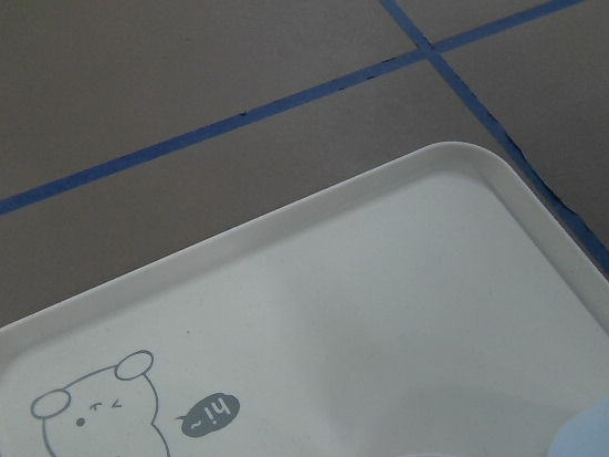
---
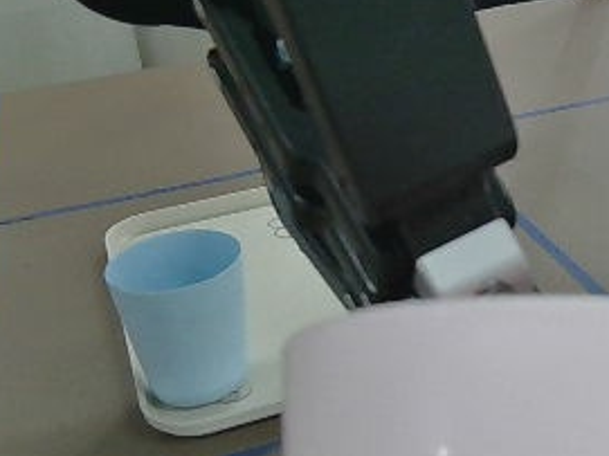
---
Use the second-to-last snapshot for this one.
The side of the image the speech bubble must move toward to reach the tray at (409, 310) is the right.
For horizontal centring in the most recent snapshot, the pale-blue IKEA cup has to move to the right.
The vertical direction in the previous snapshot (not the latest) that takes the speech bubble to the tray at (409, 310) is up.
